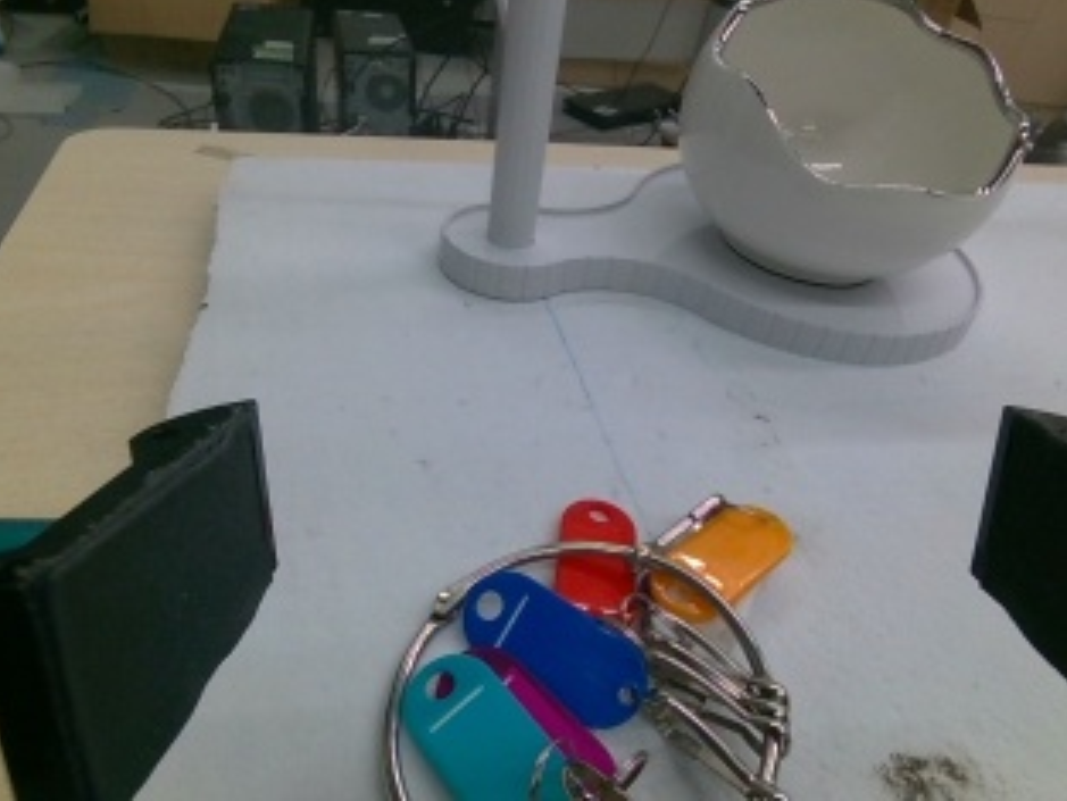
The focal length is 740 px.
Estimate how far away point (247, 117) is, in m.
1.364
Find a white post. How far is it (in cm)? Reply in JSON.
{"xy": [530, 28], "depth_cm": 25.7}
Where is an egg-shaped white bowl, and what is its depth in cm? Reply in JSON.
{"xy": [857, 127], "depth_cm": 35.2}
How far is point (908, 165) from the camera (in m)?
0.336
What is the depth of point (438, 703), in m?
0.164
